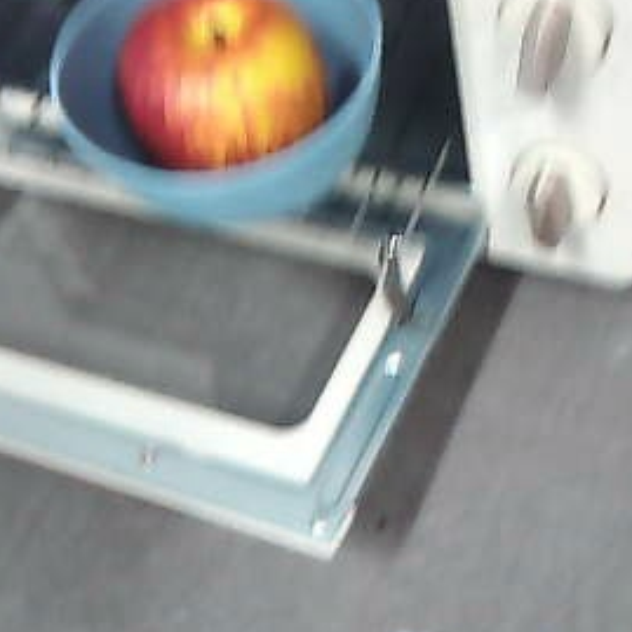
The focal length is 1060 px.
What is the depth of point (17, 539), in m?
0.449
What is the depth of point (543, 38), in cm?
32.6
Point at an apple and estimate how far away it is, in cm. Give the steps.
Position in the image: (217, 71)
Endpoints: (125, 110), (310, 36)
Span in the image = √((310 − 125)² + (110 − 36)²) = 199 px
Real span ≈ 7.0 cm
Distance from the camera = focal length × real span / span in the image = 1060 × 7.0 / 199 = 37.3 cm
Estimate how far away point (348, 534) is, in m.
0.429
